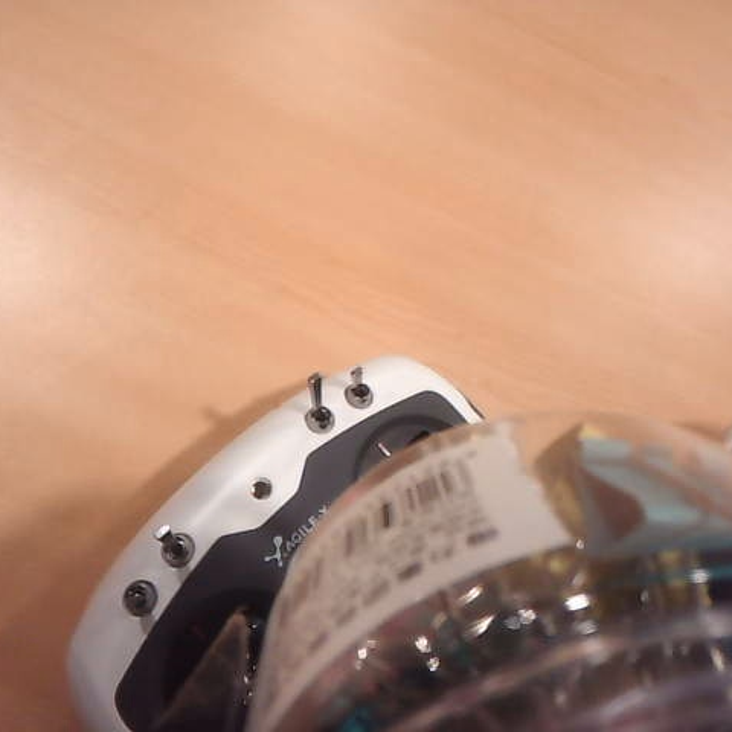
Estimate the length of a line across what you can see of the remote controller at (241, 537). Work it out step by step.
True size: about 15.6 cm
Opposite edges: (75, 695), (423, 366)
Apparent size = sqrt((423 - 75)^2 + (695 - 366)^2) = 479 px
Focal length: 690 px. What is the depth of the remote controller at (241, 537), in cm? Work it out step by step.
Distance = focal length * true size / apparent size = 690 * 15.6 / 479 = 22.5 cm
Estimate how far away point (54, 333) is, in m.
0.291
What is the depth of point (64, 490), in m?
0.273
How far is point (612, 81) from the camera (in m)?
0.396
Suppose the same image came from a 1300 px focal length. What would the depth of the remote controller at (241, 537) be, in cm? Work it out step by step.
Distance = focal length * true size / apparent size = 1300 * 15.6 / 479 = 42.3 cm
